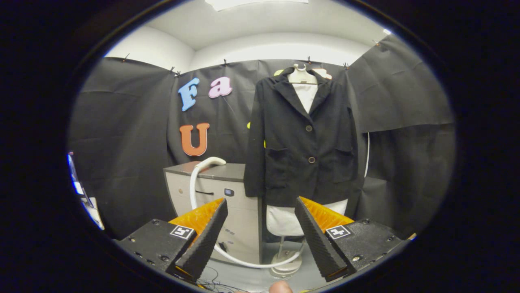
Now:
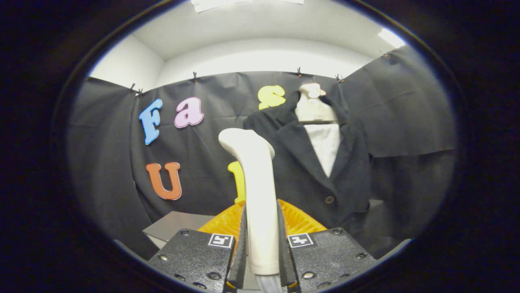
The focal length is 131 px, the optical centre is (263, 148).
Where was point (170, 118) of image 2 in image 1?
[205, 91]
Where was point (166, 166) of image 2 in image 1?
[198, 126]
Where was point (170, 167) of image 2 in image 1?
[201, 127]
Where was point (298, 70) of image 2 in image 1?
[308, 58]
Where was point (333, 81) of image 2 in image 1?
[340, 68]
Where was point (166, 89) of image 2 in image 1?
[202, 71]
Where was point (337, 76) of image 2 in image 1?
[344, 64]
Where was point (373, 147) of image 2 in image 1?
[371, 121]
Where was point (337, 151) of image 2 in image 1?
[314, 98]
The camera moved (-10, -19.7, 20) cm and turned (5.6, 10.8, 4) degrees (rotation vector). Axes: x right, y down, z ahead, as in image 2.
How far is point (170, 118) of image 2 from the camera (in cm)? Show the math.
Same point in image 1: (205, 91)
Lens distortion: too large to triangulate
Estimated depth ~ 65.4 cm
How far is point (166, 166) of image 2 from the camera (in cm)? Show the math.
Same point in image 1: (198, 126)
Lens distortion: too large to triangulate
Estimated depth ~ 64.3 cm
